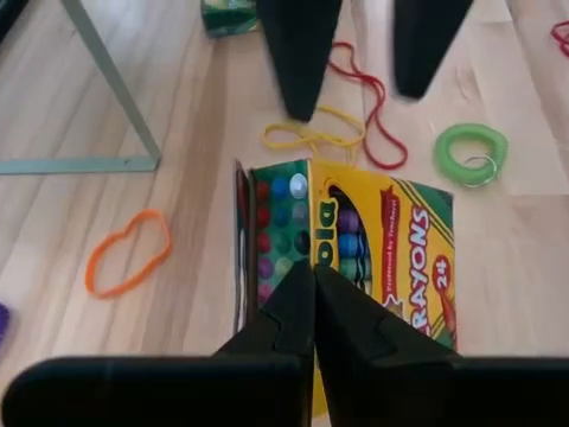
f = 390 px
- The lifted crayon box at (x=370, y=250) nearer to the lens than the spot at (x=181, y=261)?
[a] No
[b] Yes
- b
